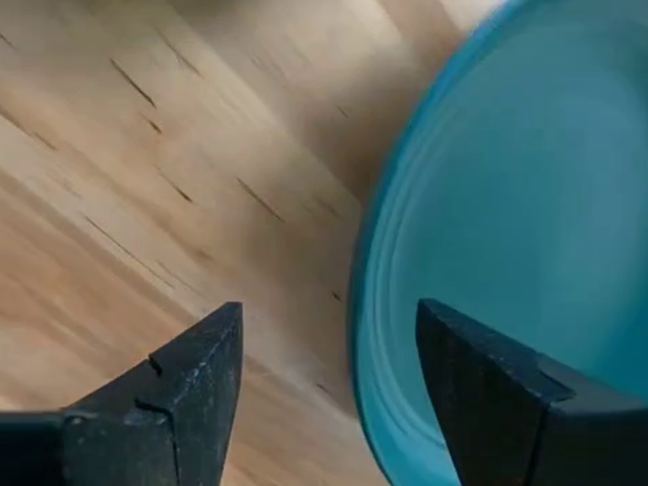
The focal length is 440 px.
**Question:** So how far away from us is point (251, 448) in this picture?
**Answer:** 14.9 centimeters

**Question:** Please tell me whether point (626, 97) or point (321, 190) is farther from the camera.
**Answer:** point (626, 97)

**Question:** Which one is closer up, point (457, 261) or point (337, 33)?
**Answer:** point (337, 33)

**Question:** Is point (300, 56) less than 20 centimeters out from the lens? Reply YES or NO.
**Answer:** YES

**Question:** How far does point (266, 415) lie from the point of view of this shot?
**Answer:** 14.8 centimeters

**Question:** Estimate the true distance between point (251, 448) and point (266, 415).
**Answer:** 1.3 centimeters

